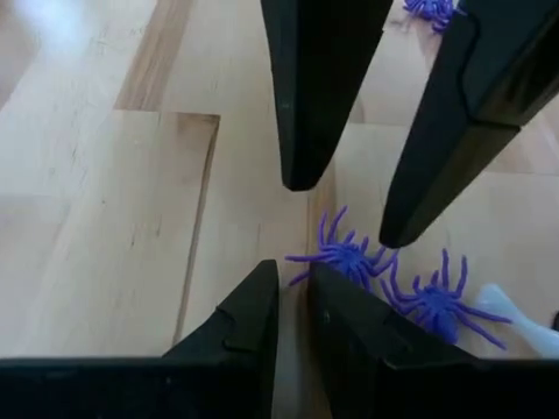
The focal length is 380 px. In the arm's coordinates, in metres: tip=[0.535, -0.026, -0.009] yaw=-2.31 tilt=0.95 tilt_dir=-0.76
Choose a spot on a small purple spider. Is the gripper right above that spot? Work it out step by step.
Small purple spider: pixel (351, 256)
Spot straight below the gripper: (293, 281)
Gap right in the image ≈ 0.018 m
Gap up in the image ≈ 0.007 m
Image right, in the arm's axes = (cos(yaw), sin(yaw)) = (cos(-2.31), sin(-2.31)) = (-0.674, -0.739)
Image up, in the arm's axes = (-sin(yaw), cos(yaw)) = (0.739, -0.674)
Move = gap right × image right + gap up × image up = 0.018 × (-0.674, -0.739) + 0.007 × (0.739, -0.674) = (-0.007, -0.018) m
Target = tip + move = (0.535, -0.026) + (-0.007, -0.018) = (0.528, -0.044) m
Length of the move = √((-0.007)² + (-0.018)²) = 0.019 m
Lined up (within 0.02 m)? 0.019 < 0.02, so yes
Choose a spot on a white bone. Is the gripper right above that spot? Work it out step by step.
White bone: pixel (524, 326)
Spot straight below the gripper: (293, 281)
Gap right in the image ≈ 0.063 m
Gap up in the image ≈ -0.014 m
Image right, in the arm's axes = (cos(yaw), sin(yaw)) = (cos(-2.31), sin(-2.31)) = (-0.674, -0.739)
Image up, in the arm's axes = (-sin(yaw), cos(yaw)) = (0.739, -0.674)
Move = gap right × image right + gap up × image up = 0.063 × (-0.674, -0.739) + (-0.014) × (0.739, -0.674) = (-0.053, -0.037) m
Target = tip + move = (0.535, -0.026) + (-0.053, -0.037) = (0.482, -0.063) m
Length of the move = √((-0.053)² + (-0.037)²) = 0.065 m
Lined up (within 0.02 m)? 0.065 ≥ 0.02, so no
